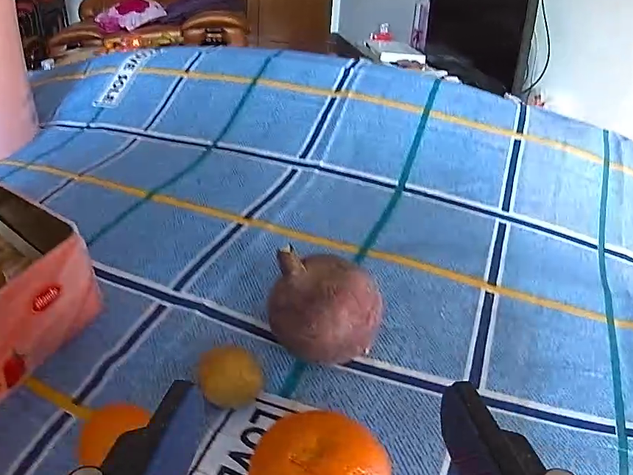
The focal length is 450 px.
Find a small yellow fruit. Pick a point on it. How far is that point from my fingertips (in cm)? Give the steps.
Where the fingertips would meet: pixel (324, 396), depth ≈ 12.9 cm
Small yellow fruit: pixel (230, 376), depth ≈ 17.2 cm
Ahead = object depth − fingertip depth = 17.2 − 12.9 = 4.3 cm
Right of the fingertips ≈ -3.6 cm
Down from the fingertips ≈ 0.5 cm
Distance = √(ahead² + right² + down²) = √(4.3² + (-3.6)² + 0.5²) = 5.6 cm
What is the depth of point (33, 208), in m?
0.213
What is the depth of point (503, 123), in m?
0.330
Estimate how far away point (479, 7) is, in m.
1.441
